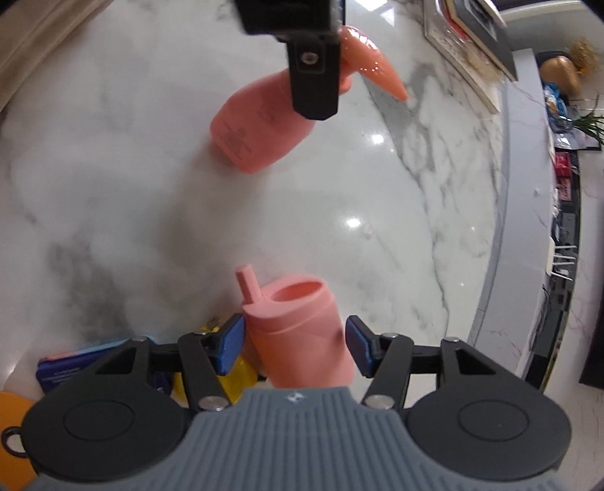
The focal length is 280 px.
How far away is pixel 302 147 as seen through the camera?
19.1 cm

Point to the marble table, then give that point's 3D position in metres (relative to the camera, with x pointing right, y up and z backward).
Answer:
(151, 207), at (-0.085, 0.027, -0.148)

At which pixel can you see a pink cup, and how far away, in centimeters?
(298, 328), 12.6 centimeters

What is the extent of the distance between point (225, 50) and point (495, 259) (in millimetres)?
1597

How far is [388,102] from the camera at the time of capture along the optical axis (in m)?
0.23

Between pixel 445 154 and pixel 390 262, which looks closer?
pixel 390 262

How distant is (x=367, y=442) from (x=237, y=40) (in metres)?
0.22

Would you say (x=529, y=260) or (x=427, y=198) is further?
(x=529, y=260)

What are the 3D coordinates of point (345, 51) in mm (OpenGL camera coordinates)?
(18, 75, -85)

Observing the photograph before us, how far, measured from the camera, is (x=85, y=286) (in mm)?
131

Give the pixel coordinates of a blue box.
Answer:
(75,366)

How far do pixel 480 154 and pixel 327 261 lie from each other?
0.31m

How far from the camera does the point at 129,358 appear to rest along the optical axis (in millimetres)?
75

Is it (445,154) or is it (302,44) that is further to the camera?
(445,154)

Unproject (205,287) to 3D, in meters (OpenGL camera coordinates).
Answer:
(-0.057, -0.021, -0.169)

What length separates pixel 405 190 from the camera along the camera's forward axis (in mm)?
248

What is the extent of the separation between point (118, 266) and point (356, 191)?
17.9 cm

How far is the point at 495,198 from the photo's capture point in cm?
36.5

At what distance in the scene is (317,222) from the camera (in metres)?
0.20

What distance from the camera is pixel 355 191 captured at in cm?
21.8
